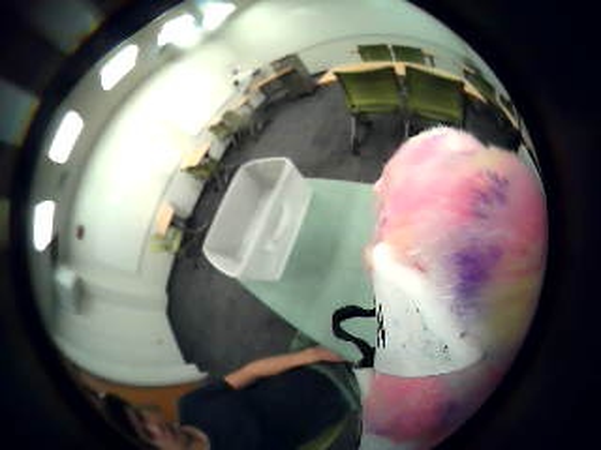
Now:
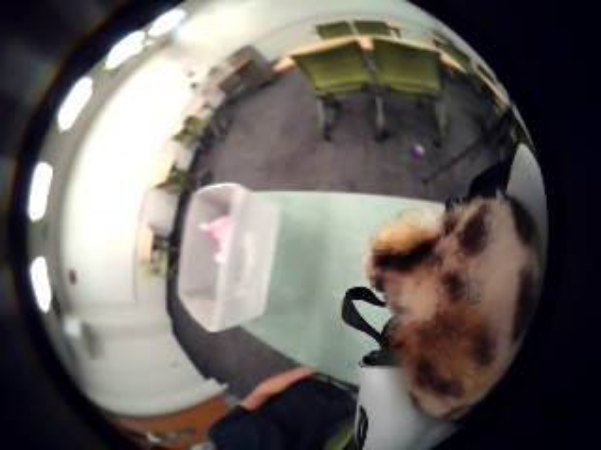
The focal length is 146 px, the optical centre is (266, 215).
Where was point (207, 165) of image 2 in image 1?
[237, 160]
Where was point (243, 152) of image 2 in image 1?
[274, 153]
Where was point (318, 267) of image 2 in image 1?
[340, 240]
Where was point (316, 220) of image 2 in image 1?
[343, 202]
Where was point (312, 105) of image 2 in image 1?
[345, 121]
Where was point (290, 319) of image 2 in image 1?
[306, 287]
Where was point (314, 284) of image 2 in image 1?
[334, 254]
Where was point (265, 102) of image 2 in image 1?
[302, 111]
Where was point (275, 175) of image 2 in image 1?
hidden
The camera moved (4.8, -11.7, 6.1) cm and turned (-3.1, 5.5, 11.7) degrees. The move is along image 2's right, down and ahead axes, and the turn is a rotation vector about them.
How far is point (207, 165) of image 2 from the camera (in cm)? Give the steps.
In image 1: (237, 160)
Lens distortion: small
Without the rotation = (237, 160) rotated by (3.1, -5.5, -11.7) degrees = (209, 158)
Parallax in y = 158 - 165 = -7 px, too small to triangulate
Depth by eye: about 227.4 cm
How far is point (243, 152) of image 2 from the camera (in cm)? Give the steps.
In image 1: (274, 153)
Lens distortion: small
Without the rotation = (274, 153) rotated by (3.1, -5.5, -11.7) degrees = (246, 144)
Parallax in y = 144 - 152 = -8 px, too small to triangulate
Depth by eye: about 182.0 cm
